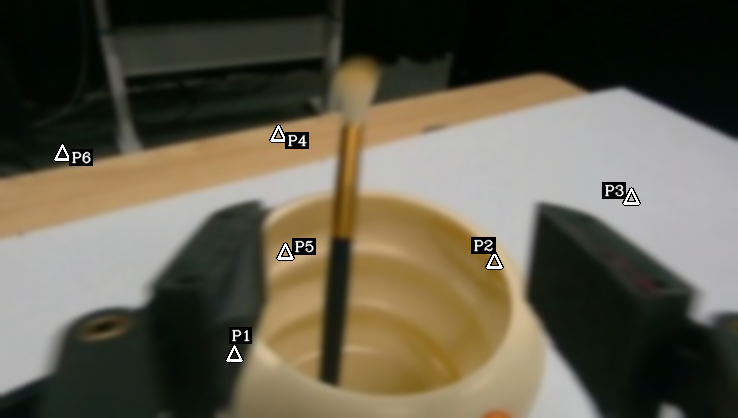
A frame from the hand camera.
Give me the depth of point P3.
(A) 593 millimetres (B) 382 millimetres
(B)
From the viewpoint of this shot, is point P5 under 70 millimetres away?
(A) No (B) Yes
(A)
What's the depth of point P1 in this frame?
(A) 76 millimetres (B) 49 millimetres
(A)
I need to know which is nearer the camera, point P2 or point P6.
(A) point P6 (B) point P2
(B)
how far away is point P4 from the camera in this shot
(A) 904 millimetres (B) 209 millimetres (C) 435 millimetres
(C)
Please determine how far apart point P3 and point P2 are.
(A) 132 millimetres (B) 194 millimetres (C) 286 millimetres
(C)
